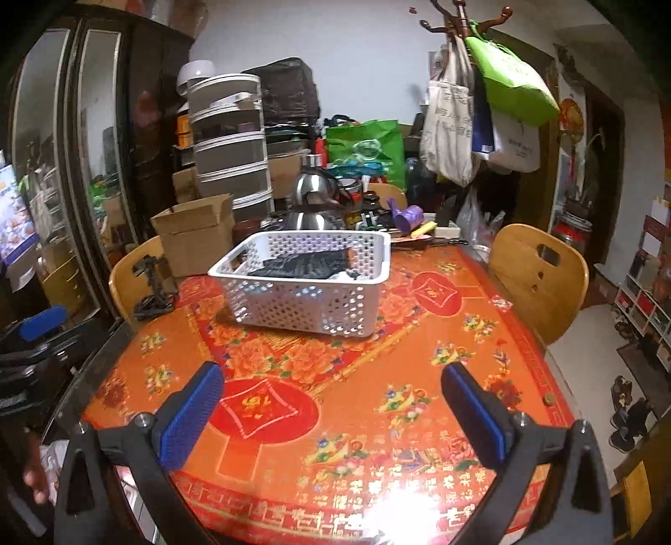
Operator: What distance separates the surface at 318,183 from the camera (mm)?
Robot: Roughly 588 millimeters from the viewpoint.
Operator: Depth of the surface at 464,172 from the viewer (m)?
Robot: Close to 0.776 meters.
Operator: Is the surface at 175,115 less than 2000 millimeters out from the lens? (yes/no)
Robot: Yes.
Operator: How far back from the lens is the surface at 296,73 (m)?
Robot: The camera is 0.876 meters from the surface at 296,73.
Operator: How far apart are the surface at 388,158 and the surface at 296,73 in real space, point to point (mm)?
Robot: Roughly 615 millimeters.
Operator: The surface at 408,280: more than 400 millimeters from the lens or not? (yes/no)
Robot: Yes.
